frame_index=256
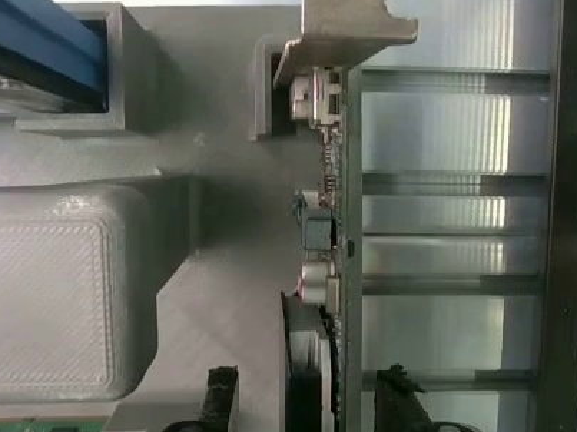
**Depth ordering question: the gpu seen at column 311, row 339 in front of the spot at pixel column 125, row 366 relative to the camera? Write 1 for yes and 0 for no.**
0

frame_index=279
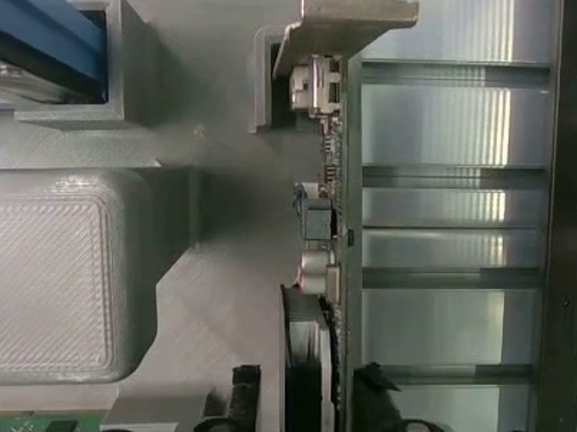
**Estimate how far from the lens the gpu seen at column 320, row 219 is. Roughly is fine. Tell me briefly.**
That's 141 mm.

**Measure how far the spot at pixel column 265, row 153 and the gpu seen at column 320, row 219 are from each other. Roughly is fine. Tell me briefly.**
That's roughly 76 mm.

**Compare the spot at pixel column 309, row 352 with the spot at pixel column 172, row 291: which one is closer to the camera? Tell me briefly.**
That's the spot at pixel column 309, row 352.

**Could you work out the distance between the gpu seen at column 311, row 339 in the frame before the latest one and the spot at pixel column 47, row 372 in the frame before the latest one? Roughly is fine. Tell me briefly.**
roughly 80 mm

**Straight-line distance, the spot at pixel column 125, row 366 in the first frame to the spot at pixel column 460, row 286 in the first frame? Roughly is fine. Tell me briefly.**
Estimated: 175 mm.

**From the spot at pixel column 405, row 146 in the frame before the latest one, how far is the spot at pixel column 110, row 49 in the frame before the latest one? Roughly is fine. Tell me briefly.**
Looks like 114 mm.

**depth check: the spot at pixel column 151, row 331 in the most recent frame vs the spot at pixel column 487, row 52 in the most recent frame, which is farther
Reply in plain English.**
Farther: the spot at pixel column 487, row 52 in the most recent frame

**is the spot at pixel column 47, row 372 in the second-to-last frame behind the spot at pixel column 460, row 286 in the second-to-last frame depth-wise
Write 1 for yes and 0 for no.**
0

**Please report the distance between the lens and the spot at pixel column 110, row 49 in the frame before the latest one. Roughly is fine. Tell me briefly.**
I'd say 168 mm.

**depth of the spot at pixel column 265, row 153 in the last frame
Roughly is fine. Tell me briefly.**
I'd say 211 mm.

